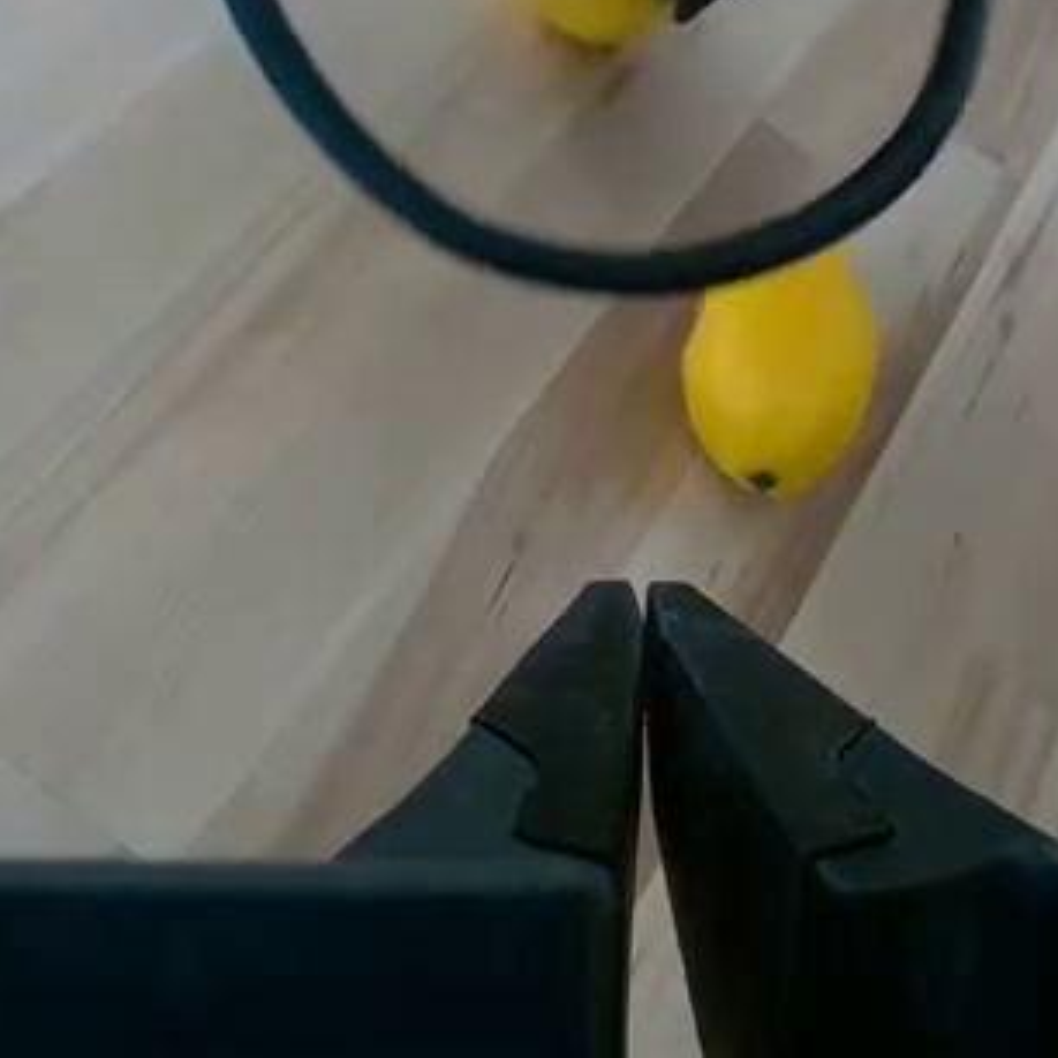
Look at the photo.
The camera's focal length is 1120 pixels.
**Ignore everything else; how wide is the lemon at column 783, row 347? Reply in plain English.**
The real width of the lemon at column 783, row 347 is roughly 4.8 centimetres.

